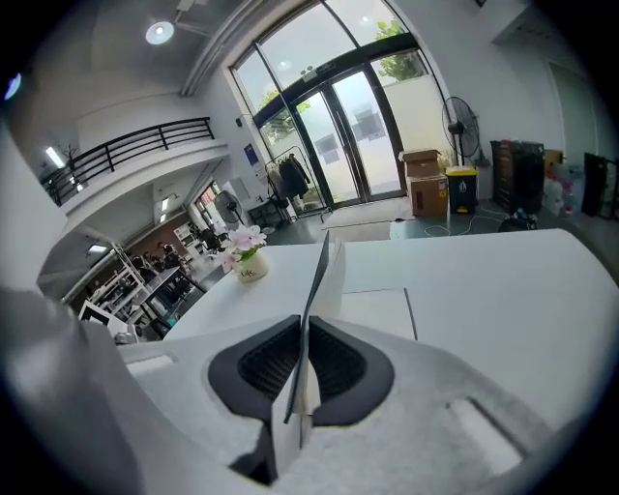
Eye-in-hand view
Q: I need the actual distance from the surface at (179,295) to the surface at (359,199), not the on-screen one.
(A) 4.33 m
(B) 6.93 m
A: A
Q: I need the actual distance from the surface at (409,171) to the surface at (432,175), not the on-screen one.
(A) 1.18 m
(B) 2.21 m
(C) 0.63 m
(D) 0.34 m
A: D
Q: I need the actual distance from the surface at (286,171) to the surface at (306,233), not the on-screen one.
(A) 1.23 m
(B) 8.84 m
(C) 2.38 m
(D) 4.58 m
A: A
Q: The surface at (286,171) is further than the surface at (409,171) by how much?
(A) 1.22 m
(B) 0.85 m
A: B
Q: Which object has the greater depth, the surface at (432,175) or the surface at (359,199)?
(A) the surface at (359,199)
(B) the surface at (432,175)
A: A
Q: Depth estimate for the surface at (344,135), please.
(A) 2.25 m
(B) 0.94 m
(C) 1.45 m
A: A
